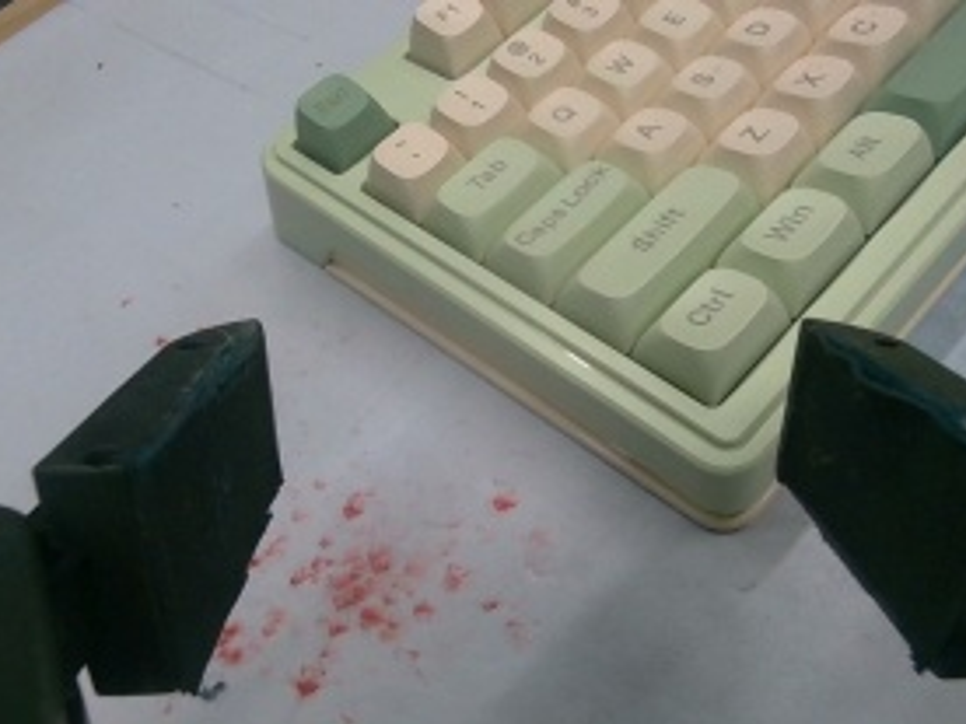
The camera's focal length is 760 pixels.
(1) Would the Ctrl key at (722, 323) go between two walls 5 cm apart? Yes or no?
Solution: Yes
